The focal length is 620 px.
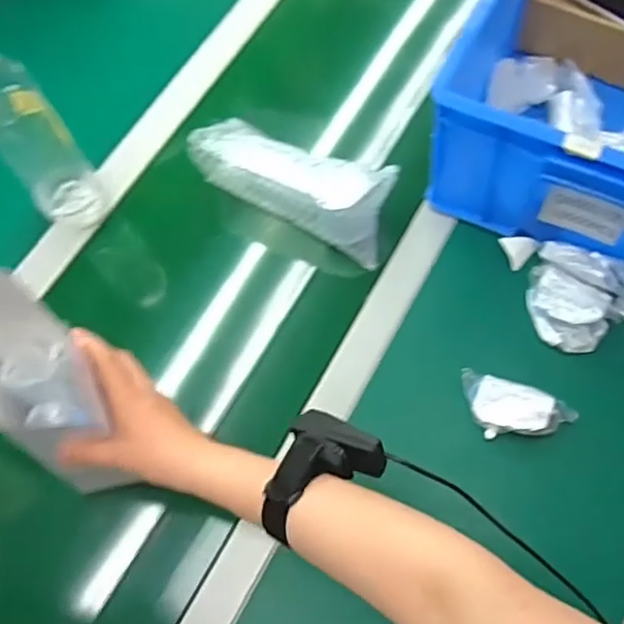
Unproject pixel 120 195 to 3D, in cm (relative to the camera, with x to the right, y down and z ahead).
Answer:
(-20.8, -12.6, 74.7)

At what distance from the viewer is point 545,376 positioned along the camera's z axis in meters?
0.635

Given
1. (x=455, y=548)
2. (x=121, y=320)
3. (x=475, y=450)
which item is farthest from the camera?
(x=121, y=320)

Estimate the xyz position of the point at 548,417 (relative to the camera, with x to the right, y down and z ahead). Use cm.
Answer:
(22.1, 9.8, 54.6)

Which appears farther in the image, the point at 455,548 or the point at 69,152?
the point at 69,152

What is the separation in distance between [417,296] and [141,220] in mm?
361

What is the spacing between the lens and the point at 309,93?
1349 millimetres

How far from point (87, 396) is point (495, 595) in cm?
32.5

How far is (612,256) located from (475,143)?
180mm

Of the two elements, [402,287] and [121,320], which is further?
[121,320]

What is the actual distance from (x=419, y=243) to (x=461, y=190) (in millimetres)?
70

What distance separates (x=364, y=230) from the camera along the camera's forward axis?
651mm

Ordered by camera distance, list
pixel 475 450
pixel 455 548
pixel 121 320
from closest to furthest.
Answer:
pixel 455 548 < pixel 475 450 < pixel 121 320

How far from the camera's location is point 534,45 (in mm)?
745

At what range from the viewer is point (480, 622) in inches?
11.40

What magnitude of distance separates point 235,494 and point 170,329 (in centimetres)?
54.8

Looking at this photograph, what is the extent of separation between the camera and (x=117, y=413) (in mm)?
474

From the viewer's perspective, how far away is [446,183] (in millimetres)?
648

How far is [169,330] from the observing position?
968 mm

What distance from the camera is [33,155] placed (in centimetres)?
64.2

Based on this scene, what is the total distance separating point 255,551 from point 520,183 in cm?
41.5

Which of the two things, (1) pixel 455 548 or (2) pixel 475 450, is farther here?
(2) pixel 475 450

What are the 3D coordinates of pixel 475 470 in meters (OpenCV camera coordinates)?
(0.173, 0.167, 0.620)
